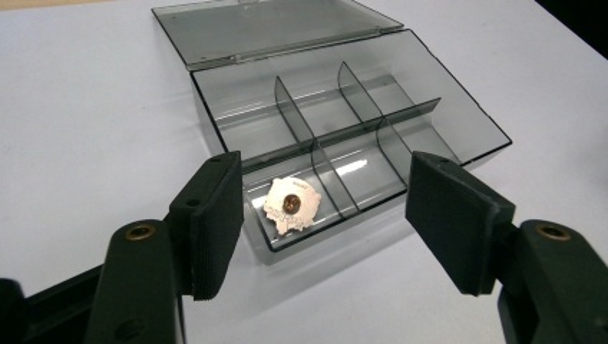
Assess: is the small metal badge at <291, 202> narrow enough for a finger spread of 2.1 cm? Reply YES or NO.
NO

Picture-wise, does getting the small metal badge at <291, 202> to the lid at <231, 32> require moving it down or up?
up

